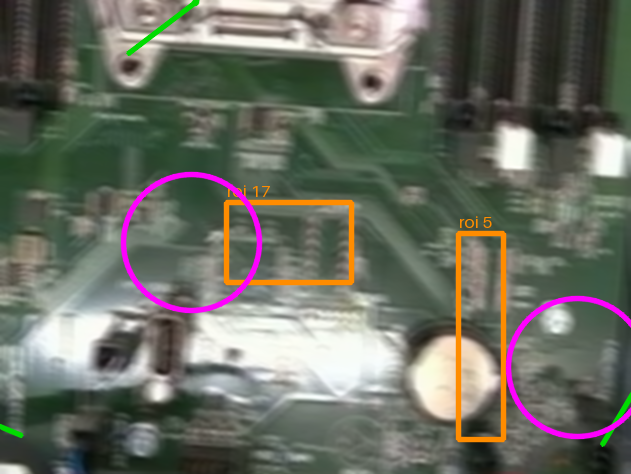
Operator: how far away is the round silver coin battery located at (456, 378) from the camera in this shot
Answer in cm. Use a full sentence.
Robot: The distance from the camera to the round silver coin battery located at (456, 378) is 18.2 centimetres.
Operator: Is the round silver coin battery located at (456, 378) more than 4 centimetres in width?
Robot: no
